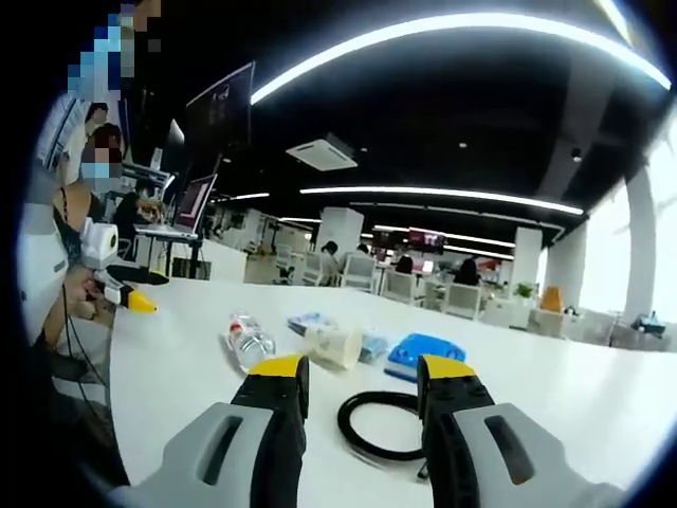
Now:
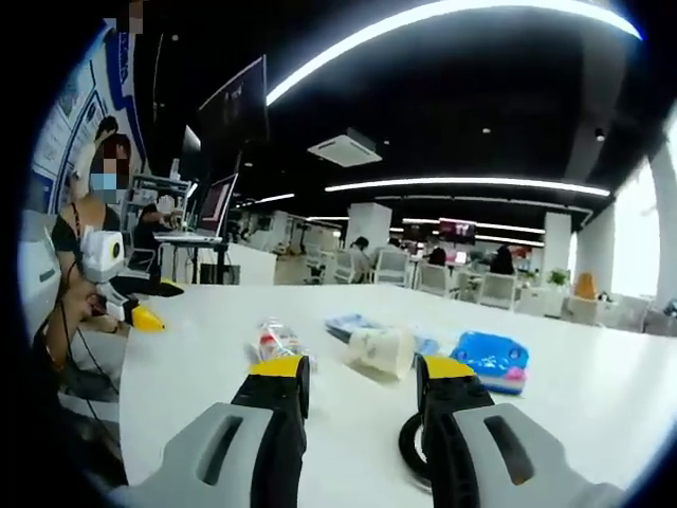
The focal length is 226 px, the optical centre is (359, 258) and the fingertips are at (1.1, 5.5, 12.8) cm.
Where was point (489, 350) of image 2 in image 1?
[427, 350]
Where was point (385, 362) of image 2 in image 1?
[335, 354]
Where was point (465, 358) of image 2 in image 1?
[408, 355]
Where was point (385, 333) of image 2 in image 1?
[337, 330]
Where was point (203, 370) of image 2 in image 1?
[183, 354]
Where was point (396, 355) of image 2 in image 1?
[344, 348]
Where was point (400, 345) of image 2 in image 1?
[348, 340]
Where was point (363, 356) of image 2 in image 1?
[316, 347]
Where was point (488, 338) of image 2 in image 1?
[428, 339]
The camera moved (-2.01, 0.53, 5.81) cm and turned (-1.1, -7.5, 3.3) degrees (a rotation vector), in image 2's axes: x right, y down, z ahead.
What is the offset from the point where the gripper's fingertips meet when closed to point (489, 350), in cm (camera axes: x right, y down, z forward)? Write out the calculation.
In image 1: (427, 350)
Lens distortion: too large to triangulate
Estimated depth ≈ 27.9 cm
Right of the camera ≈ 19.6 cm
Down from the camera ≈ 14.0 cm
From the fingertips = (right, down, depth) − fingertips = (19.6, 14.0, 27.9) − (1.1, 5.5, 12.8) = (18.5, 8.5, 15.1) cm
Between the fingers? no
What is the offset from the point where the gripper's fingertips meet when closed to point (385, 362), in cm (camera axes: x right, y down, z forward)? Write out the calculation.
In image 1: (335, 354)
Lens distortion: too large to triangulate
Estimated depth ≈ 27.8 cm
Right of the camera ≈ 3.5 cm
Down from the camera ≈ 13.9 cm
From the fingertips = (right, down, depth) − fingertips = (3.5, 13.9, 27.8) − (1.1, 5.5, 12.8) = (2.4, 8.4, 15.0) cm
Between the fingers? no
